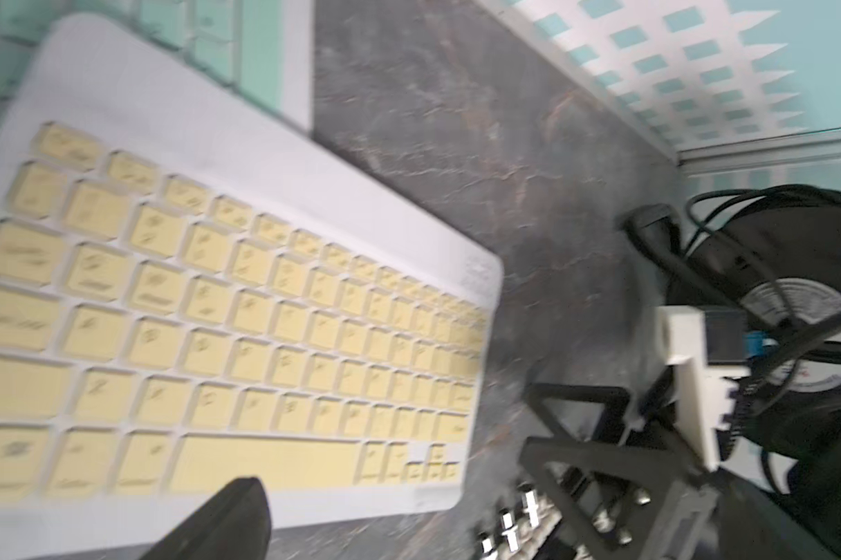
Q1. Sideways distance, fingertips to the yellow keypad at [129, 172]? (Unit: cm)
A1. left by 12.4

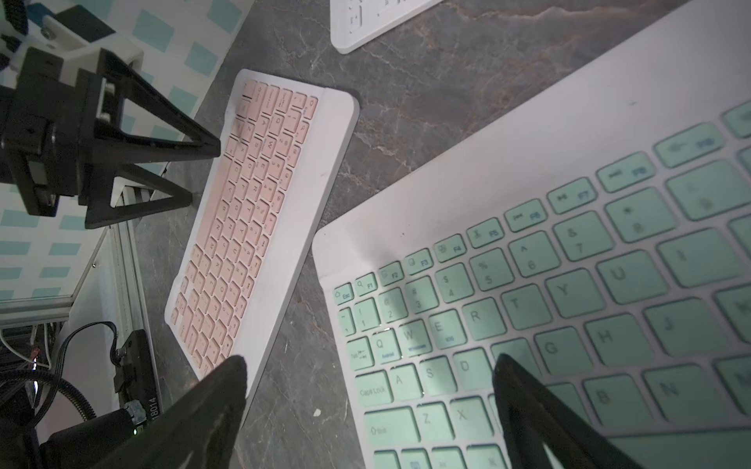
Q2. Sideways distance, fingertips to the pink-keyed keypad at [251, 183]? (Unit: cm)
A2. left by 9.7

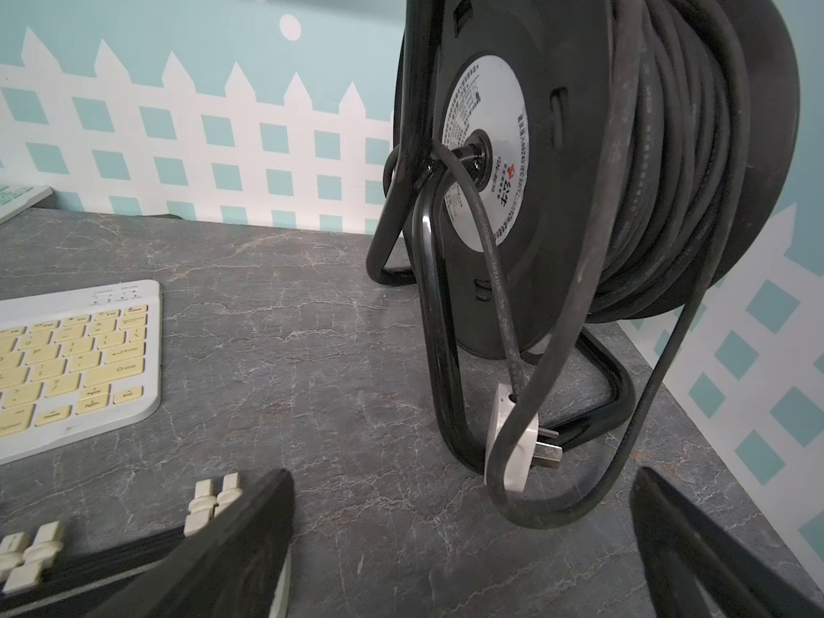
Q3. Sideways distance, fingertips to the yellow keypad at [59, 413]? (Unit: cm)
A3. left by 24.2

